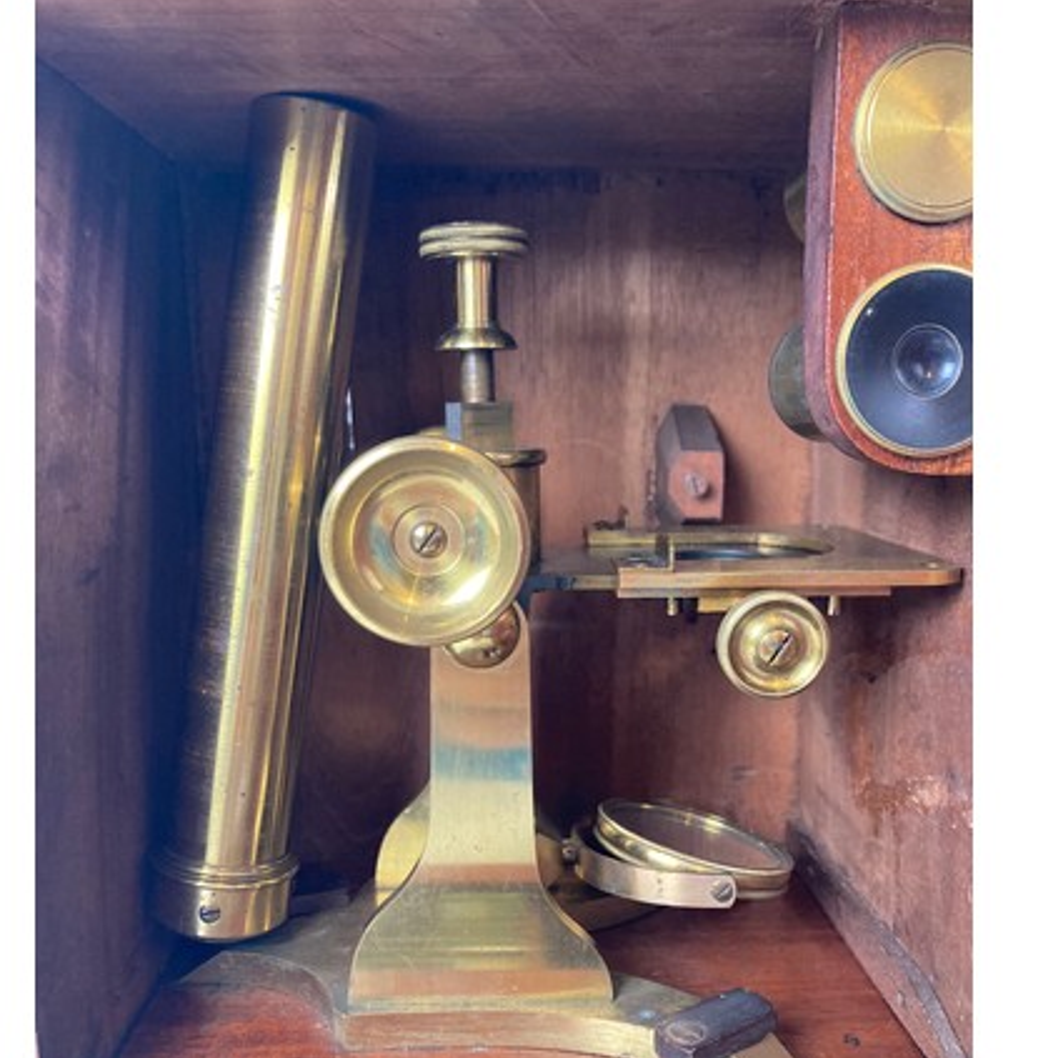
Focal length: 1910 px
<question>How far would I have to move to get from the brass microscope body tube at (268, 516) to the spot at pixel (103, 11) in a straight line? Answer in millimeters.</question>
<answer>121</answer>
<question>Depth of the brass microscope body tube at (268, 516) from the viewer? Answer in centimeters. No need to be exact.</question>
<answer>45</answer>
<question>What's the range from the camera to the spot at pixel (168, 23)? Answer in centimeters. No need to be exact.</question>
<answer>40</answer>
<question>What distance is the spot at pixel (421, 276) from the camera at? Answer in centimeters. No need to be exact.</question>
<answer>52</answer>
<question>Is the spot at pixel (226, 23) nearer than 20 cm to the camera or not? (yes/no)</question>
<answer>no</answer>
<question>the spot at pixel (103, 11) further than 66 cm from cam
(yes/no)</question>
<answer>no</answer>
